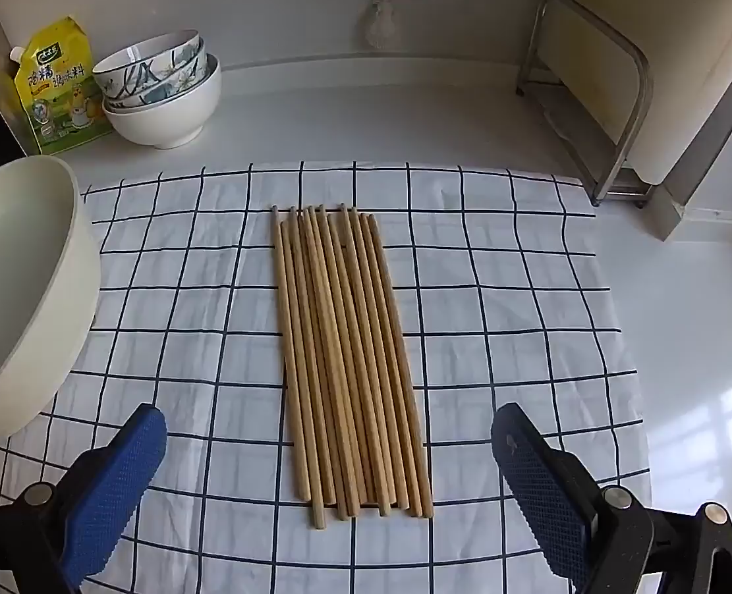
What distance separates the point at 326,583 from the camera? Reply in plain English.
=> The point at 326,583 is at a depth of 0.196 meters.
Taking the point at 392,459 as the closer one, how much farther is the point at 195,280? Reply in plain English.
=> The difference in camera distance, the point at 195,280 minus the point at 392,459, is 0.068 meters.
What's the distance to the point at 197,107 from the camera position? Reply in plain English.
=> The z-distance from the camera to the point at 197,107 is 0.350 meters.
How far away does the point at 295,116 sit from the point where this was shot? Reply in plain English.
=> The distance between the camera and the point at 295,116 comes out to 0.425 meters.
